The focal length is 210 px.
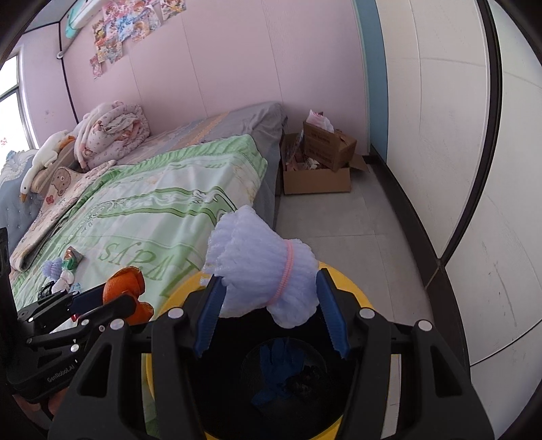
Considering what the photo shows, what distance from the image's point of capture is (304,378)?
30.7 cm

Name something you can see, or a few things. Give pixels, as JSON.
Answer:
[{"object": "white foam fruit net", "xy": [261, 271]}]

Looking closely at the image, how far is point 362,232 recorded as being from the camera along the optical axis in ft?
3.240

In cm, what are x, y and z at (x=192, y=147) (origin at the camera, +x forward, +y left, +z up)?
(74.0, 31.6, 28.4)

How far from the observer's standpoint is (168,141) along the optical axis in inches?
43.35

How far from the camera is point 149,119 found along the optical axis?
58.06 inches

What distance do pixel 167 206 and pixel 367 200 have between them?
109.6 centimetres

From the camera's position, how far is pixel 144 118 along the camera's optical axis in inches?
56.04

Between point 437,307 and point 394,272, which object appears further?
point 394,272

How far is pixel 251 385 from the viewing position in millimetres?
336

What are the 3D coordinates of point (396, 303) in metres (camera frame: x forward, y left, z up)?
(0.655, -0.481, -0.324)

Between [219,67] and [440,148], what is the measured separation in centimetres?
144.4

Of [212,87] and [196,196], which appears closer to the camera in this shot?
[196,196]

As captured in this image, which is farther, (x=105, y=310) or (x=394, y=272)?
(x=394, y=272)

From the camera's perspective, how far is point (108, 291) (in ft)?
0.423

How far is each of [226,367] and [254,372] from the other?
2.56 inches

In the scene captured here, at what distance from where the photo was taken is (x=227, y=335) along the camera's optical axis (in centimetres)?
34.1

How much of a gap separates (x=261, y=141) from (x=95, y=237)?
680 millimetres
